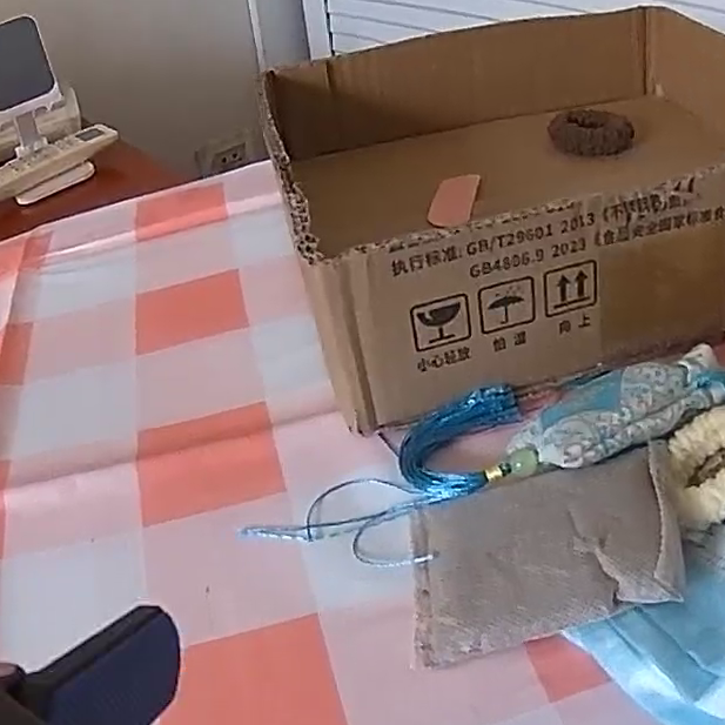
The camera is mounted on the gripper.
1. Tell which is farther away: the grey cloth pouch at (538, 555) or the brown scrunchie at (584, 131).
brown scrunchie
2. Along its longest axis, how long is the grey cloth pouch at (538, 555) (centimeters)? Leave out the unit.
8.2
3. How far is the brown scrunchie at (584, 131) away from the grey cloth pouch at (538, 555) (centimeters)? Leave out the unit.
28.5
